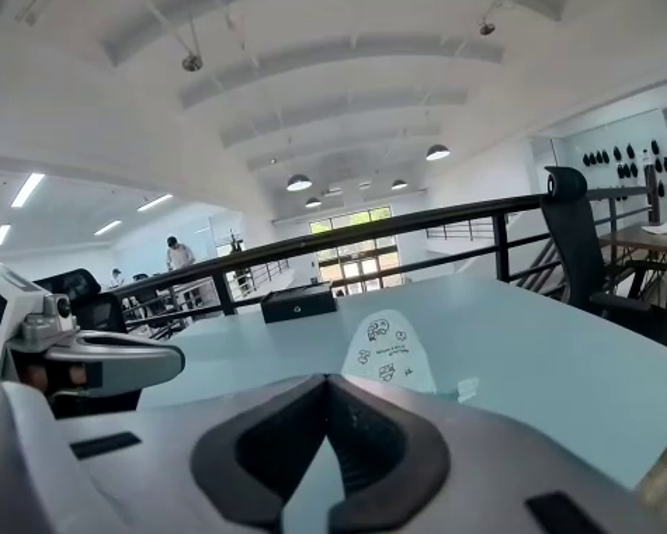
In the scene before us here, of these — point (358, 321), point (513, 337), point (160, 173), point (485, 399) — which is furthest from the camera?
point (160, 173)

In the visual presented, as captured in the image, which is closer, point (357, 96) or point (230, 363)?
point (230, 363)

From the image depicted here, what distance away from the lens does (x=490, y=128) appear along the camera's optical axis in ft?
11.416

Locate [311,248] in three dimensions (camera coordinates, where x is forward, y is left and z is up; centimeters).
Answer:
(89.5, 9.5, 8.1)

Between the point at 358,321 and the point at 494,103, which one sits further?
the point at 494,103

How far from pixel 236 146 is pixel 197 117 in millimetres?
1253

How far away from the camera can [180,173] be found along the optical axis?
3071 mm

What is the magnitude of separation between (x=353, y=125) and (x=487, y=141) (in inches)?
120.09

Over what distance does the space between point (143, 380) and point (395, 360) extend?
1.070ft

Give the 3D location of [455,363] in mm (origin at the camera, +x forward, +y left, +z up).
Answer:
(309, -204, -159)

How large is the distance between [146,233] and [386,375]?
670.3 cm

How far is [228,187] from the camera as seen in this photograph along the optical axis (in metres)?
4.490

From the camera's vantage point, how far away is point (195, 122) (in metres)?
3.072

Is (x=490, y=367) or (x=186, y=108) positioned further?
(x=186, y=108)

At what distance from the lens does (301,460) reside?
77 mm

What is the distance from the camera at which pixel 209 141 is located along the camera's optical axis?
364.4cm

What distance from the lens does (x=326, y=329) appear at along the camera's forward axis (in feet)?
1.826

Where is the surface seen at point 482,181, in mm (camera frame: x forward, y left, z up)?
(4300, -3547, 2028)

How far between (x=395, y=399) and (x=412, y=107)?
18.222ft

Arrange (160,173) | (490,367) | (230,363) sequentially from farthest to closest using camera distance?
1. (160,173)
2. (230,363)
3. (490,367)

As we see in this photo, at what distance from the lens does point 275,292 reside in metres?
0.780

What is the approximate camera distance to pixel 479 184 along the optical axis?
4.420 meters

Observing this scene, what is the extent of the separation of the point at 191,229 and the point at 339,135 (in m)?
4.523
